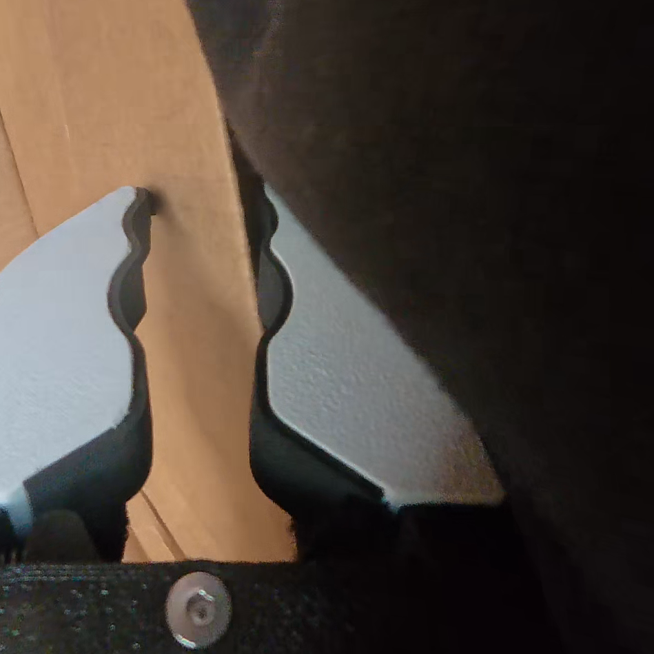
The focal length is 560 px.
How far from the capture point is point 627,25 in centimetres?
3.4

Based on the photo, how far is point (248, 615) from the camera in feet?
0.178

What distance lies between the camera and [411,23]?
41 millimetres

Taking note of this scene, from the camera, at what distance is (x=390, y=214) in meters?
0.051

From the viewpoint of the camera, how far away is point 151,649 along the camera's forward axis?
5.0cm

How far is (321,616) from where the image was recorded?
0.055m

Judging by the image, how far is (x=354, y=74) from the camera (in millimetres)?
46
